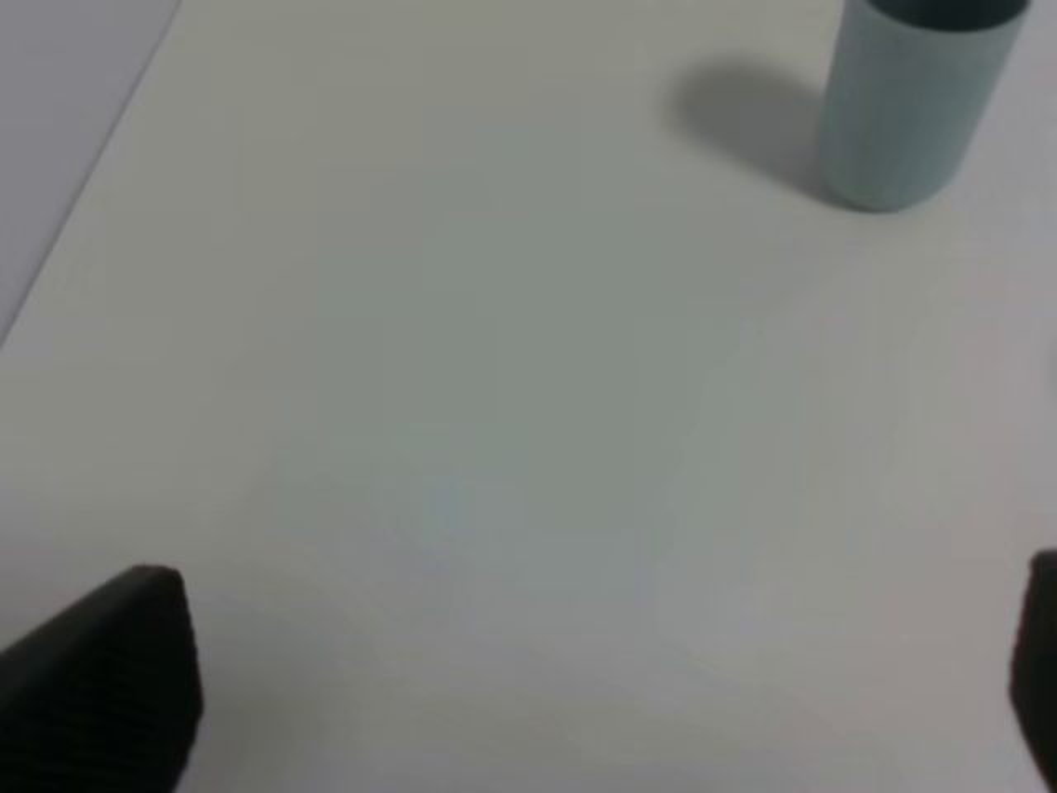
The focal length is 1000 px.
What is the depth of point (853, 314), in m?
0.399
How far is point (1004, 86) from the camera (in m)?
0.469
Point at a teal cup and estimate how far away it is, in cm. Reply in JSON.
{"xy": [909, 99], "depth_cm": 37.2}
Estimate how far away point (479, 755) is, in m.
0.304
